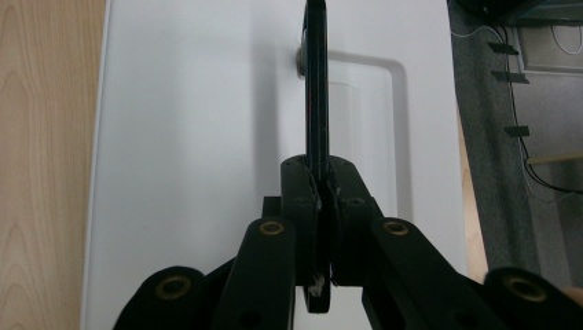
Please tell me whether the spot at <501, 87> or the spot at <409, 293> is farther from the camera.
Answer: spot at <501, 87>
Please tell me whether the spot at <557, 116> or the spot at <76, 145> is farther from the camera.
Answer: spot at <557, 116>
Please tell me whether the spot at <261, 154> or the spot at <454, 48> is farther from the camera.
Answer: spot at <454, 48>
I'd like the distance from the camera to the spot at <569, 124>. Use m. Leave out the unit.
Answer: 1.39
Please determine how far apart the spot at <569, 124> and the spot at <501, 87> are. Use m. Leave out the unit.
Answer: 0.43
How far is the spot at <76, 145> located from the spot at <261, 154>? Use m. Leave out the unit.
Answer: 0.17
